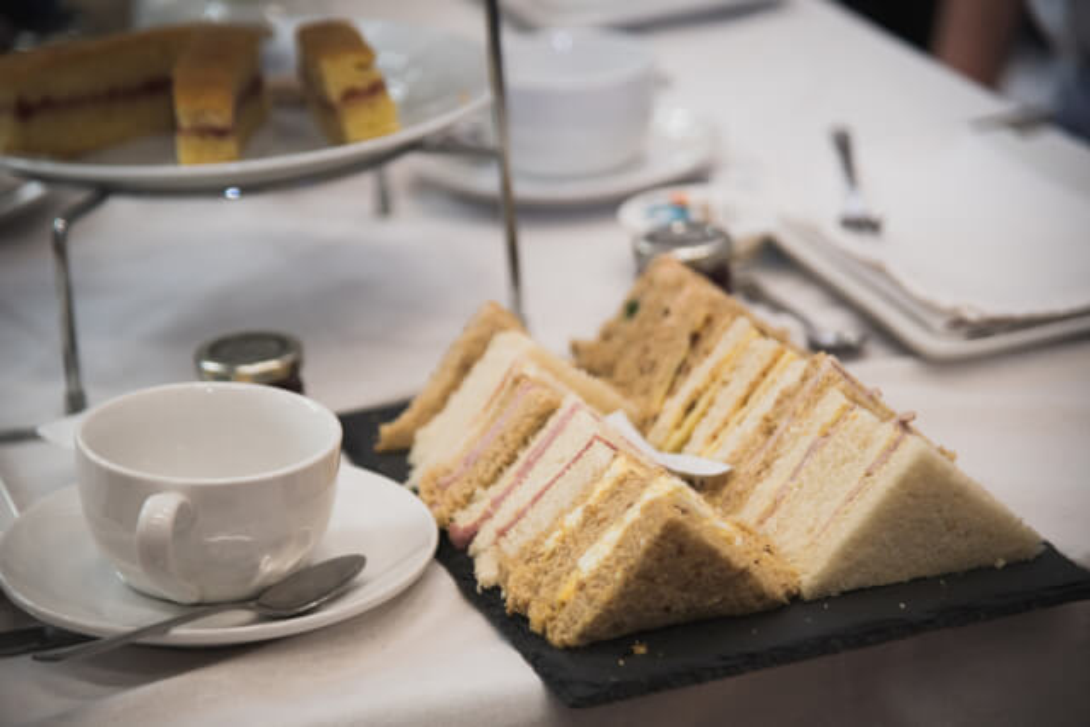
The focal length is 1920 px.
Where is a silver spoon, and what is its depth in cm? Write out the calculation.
Position in the image: (266, 603)
Endpoints: (34, 658), (361, 569)
Apparent size = √((361 − 34)² + (658 − 569)²) = 339 px
True size ≈ 11.8 cm
Depth = focal length × true size ÷ apparent size = 1920 × 11.8 ÷ 339 = 66.8 cm
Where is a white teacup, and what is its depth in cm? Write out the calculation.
Position in the image: (208, 487)
Endpoints: (82, 498), (334, 477)
Apparent size = √((334 − 82)² + (498 − 477)²) = 253 px
True size ≈ 8.7 cm
Depth = focal length × true size ÷ apparent size = 1920 × 8.7 ÷ 253 = 66.0 cm
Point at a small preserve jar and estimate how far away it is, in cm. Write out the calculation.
Position in the image: (252, 360)
Endpoints: (195, 356), (302, 361)
Apparent size = √((302 − 195)² + (361 − 356)²) = 107 px
True size ≈ 4.4 cm
Depth = focal length × true size ÷ apparent size = 1920 × 4.4 ÷ 107 = 79.0 cm
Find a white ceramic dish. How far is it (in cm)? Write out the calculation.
Position in the image: (649, 171)
Endpoints: (428, 181), (714, 147)
Apparent size = √((714 − 428)² + (181 − 147)²) = 288 px
True size ≈ 16.4 cm
Depth = focal length × true size ÷ apparent size = 1920 × 16.4 ÷ 288 = 109.3 cm
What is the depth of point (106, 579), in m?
0.678
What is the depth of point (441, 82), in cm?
94.7
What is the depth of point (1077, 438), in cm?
81.2
